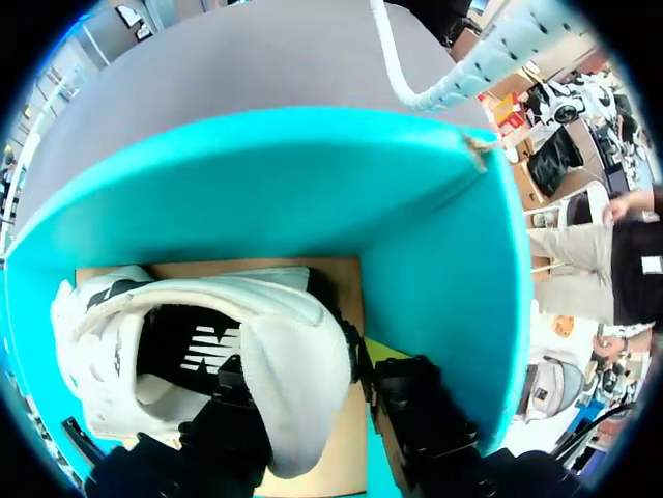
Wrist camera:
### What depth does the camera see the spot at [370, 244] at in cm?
11.9

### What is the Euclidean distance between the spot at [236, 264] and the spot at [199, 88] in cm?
23.3

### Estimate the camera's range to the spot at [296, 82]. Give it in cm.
18.7

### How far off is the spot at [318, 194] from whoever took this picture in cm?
5.3

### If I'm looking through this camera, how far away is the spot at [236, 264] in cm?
15.3

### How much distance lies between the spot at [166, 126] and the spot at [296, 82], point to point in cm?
16.0

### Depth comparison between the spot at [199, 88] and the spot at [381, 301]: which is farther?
spot at [199, 88]

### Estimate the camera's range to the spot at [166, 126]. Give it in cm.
16.8

